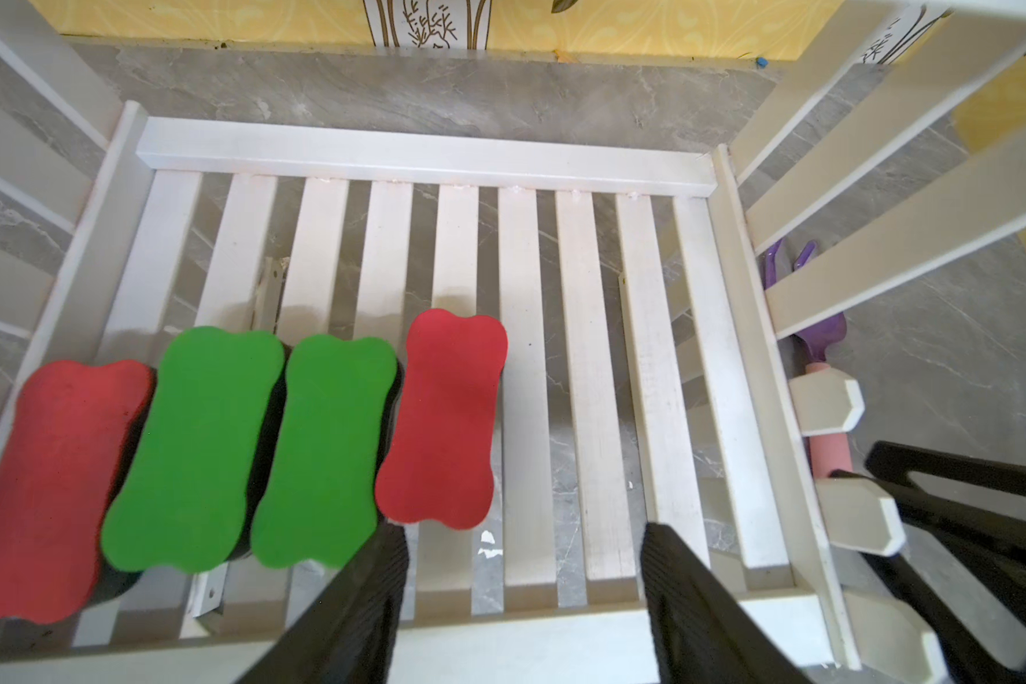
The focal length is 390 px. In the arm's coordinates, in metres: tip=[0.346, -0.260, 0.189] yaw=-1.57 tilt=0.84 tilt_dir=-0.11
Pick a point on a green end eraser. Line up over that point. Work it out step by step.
Green end eraser: at (316, 511)
Going straight down, the gripper lands at: (499, 525)
Offset right in the picture ≈ -0.060 m
Offset up in the picture ≈ 0.005 m
Picture right, in the arm's axes = (cos(yaw), sin(yaw)) = (cos(-1.57), sin(-1.57)) = (0.001, -1.000)
Picture up, in the arm's axes = (-sin(yaw), cos(yaw)) = (1.000, 0.001)
Move = offset right × picture right + offset up × picture up = -0.060 × (0.001, -1.000) + 0.005 × (1.000, 0.001) = (0.005, 0.060) m
Goal = tip + move = (0.346, -0.260) + (0.005, 0.060) = (0.351, -0.200) m
Distance to move = √(0.005² + 0.060²) = 0.060 m
Lined up before the move (within 0.02 m)? 0.060 ≥ 0.02, so no
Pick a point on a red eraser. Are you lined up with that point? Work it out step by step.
Red eraser: at (436, 470)
Going straight down, the gripper lands at: (499, 525)
Offset right in the picture ≈ -0.024 m
Offset up in the picture ≈ 0.017 m
Picture right, in the arm's axes = (cos(yaw), sin(yaw)) = (cos(-1.57), sin(-1.57)) = (0.001, -1.000)
Picture up, in the arm's axes = (-sin(yaw), cos(yaw)) = (1.000, 0.001)
Move = offset right × picture right + offset up × picture up = -0.024 × (0.001, -1.000) + 0.017 × (1.000, 0.001) = (0.017, 0.024) m
Goal = tip + move = (0.346, -0.260) + (0.017, 0.024) = (0.363, -0.236) m
Distance to move = √(0.017² + 0.024²) = 0.029 m
Lined up (within 0.02 m)? 0.029 ≥ 0.02, so no
